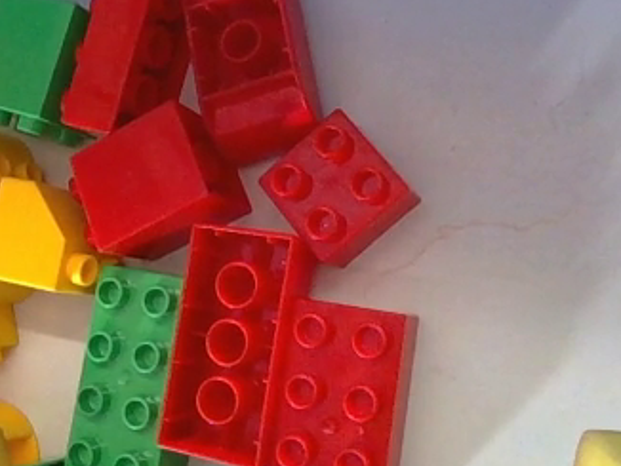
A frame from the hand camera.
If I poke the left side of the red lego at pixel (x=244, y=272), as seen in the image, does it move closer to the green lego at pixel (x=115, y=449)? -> no
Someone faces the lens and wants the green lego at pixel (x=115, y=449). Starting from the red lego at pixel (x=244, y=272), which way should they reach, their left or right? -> right
